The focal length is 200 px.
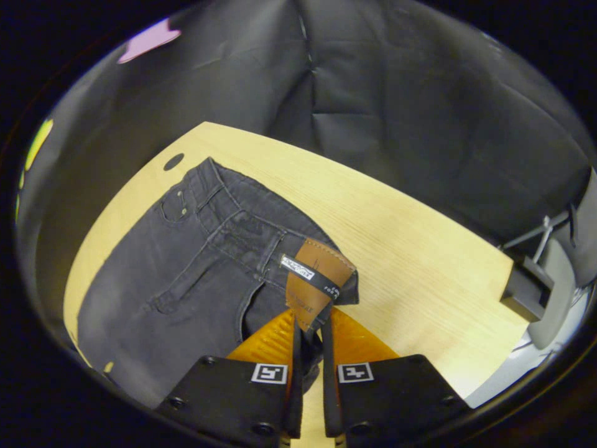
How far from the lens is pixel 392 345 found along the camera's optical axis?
0.398ft

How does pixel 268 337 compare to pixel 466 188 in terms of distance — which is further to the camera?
pixel 466 188

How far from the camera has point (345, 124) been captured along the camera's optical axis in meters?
0.65

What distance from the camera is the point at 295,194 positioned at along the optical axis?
227 millimetres

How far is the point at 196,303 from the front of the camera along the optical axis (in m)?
0.16

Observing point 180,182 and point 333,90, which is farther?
point 333,90

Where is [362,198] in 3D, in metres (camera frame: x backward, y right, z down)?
(-0.207, 0.068, -0.032)

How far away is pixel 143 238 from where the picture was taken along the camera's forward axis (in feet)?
0.77

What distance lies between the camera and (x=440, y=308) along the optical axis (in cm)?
12.7

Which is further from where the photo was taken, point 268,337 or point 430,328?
point 430,328

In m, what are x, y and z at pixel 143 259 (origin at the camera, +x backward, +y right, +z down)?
(-0.211, -0.213, 0.053)

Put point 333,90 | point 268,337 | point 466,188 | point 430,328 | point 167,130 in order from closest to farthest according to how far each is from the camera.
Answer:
1. point 268,337
2. point 430,328
3. point 167,130
4. point 333,90
5. point 466,188

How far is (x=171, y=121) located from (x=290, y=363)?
585 mm

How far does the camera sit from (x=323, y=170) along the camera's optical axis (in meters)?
0.24

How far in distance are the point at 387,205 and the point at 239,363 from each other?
20.0 centimetres

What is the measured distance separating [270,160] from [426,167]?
0.72m

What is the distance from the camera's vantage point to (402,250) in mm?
166

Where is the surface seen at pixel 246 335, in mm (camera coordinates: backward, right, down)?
(-141, -45, 105)

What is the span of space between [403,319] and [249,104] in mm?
635

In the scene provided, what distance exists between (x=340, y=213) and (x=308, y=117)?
60.8cm

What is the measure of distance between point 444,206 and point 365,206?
35.21 inches

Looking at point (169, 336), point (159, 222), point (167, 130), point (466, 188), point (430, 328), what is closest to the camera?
point (430, 328)

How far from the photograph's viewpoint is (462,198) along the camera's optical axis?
69.8 centimetres
